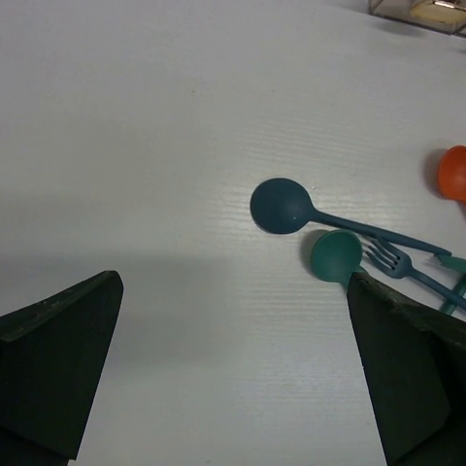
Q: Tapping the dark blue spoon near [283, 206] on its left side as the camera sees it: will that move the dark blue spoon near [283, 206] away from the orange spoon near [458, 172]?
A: no
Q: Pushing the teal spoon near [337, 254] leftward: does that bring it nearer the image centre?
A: yes
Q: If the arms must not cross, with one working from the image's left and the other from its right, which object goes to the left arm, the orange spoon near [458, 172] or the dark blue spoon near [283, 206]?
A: the dark blue spoon
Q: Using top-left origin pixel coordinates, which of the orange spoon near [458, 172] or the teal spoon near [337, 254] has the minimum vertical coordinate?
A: the orange spoon
